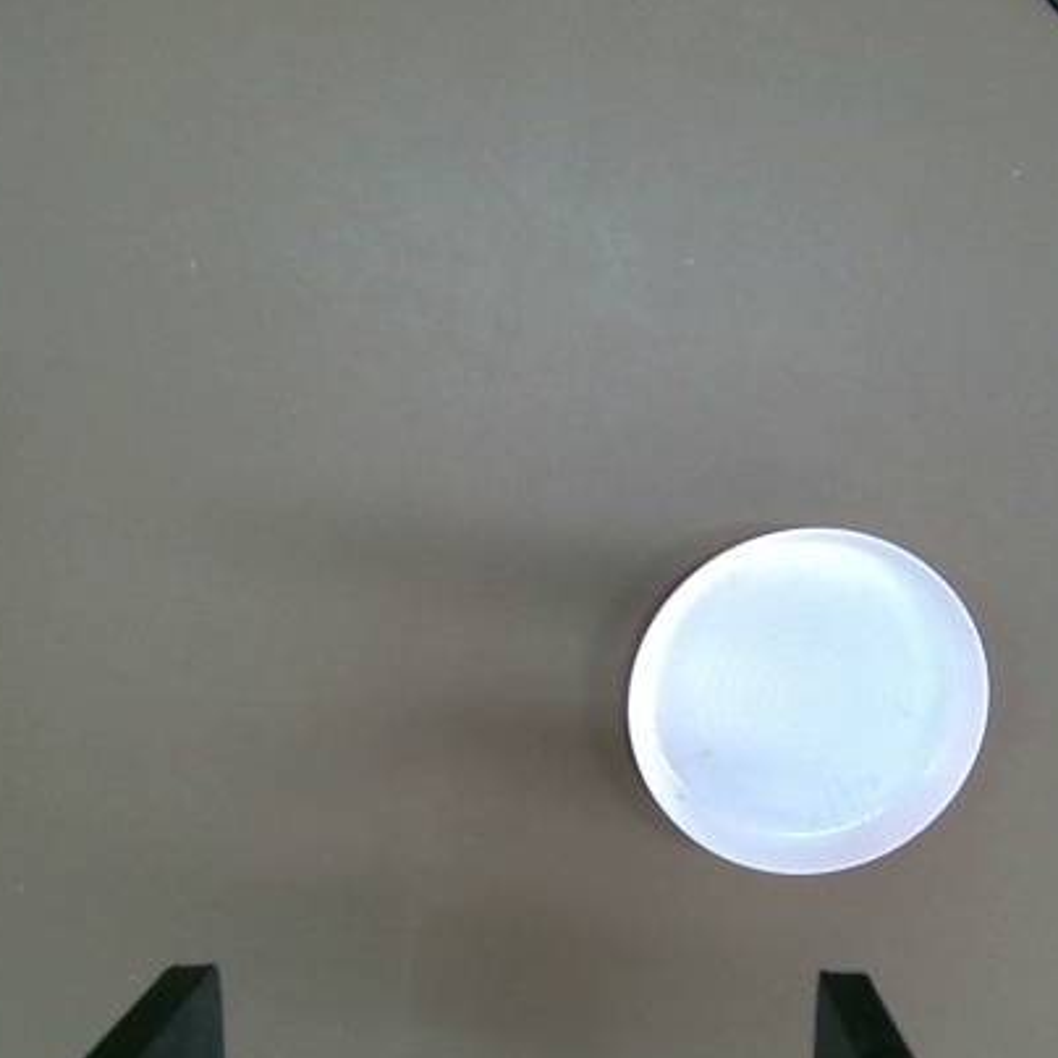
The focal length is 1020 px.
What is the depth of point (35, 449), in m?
0.514
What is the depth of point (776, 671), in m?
0.535
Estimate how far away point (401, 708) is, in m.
0.545
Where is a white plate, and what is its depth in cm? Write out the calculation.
Location: (807, 676)
Edges: (681, 828), (935, 574)
Size in the image = sqrt((935 - 681)**2 + (828 - 574)**2) = 359 px
Real size ~ 18.8 cm
Depth = focal length * real size / size in the image = 1020 * 18.8 / 359 = 53.4 cm
